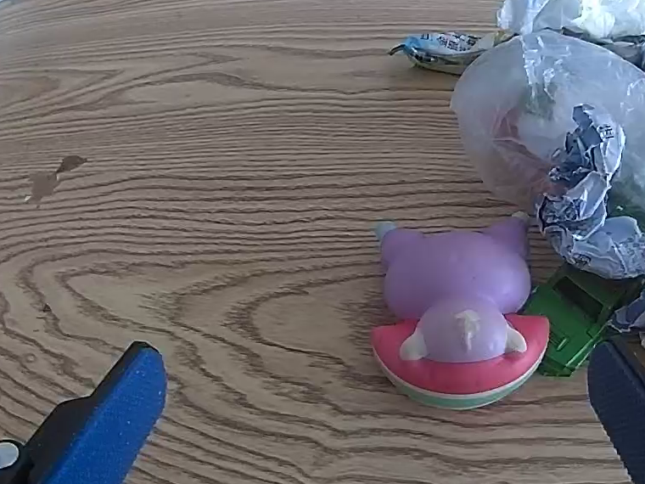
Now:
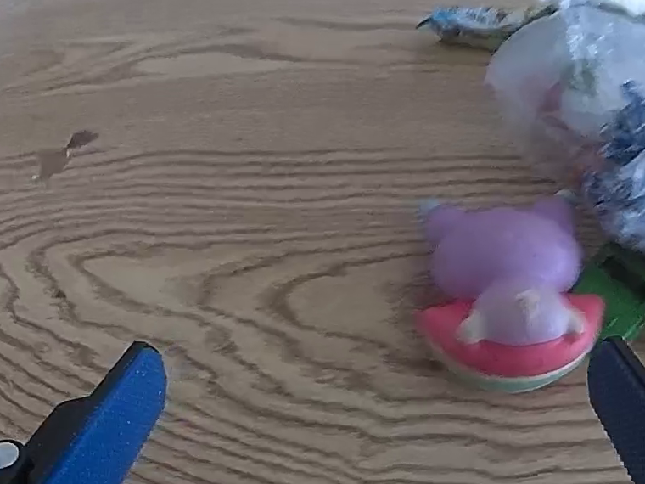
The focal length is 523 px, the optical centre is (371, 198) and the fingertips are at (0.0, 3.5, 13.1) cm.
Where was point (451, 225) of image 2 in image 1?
[402, 247]
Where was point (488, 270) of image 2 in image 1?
[433, 291]
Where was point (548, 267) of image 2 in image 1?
[493, 288]
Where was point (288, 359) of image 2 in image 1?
[251, 373]
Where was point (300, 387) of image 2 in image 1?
[260, 399]
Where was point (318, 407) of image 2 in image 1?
[276, 418]
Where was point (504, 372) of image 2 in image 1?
[443, 389]
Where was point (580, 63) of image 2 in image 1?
[536, 87]
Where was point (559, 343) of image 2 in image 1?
[499, 362]
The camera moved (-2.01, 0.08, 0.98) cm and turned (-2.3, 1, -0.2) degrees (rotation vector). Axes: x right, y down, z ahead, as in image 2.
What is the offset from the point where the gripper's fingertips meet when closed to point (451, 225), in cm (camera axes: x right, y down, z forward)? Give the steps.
Match in image 1: (402, 247)
Lens distortion: small
With the camera's turn undone = (402, 247) rotated by (2.3, -1, 0.2) degrees = (393, 226)
Disparity in x = 393 - 451 = -58 px
Pixels from centre = 393 - 371 = 22 px
Depth = (focal length · move right - pixels from centre · move ahead) / disparity = (523 · (-2.01) - 22 · 0.98) / (-58) = (-1051.23 - 21.56) / (-58) = -1072.79 / (-58) = 18.5 cm
Right of the camera = (x - centre x) · depth / focal length = (451 - 371) · 18.5 / 523 = 2.8 cm
Down from the camera = (y - centre y) · depth / focal length = (225 - 198) · 18.5 / 523 = 1.0 cm
From the fingertips = (right, down, depth) - fingertips = (2.8, 1.0, 18.5) - (0.0, 3.5, 13.1) = (2.8, -2.5, 5.4) cm
Between the fingers? no
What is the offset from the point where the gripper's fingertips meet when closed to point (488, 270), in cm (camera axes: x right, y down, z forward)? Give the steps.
Match in image 1: (433, 291)
Lens distortion: small
With the camera's turn undone = (433, 291) rotated by (2.3, -1, 0.2) degrees = (423, 270)
Disparity in x = 423 - 488 = -65 px
Pixels from centre = 423 - 371 = 52 px
Depth = (focal length · move right - pixels from centre · move ahead) / disparity = (523 · (-2.01) - 52 · 0.98) / (-65) = (-1051.23 - 50.96) / (-65) = -1102.19 / (-65) = 17.0 cm
Right of the camera = (x - centre x) · depth / focal length = (488 - 371) · 17.0 / 523 = 3.8 cm
Down from the camera = (y - centre y) · depth / focal length = (270 - 198) · 17.0 / 523 = 2.3 cm
From the fingertips = (right, down, depth) - fingertips = (3.8, 2.3, 17.0) - (0.0, 3.5, 13.1) = (3.8, -1.2, 3.9) cm
Between the fingers? no
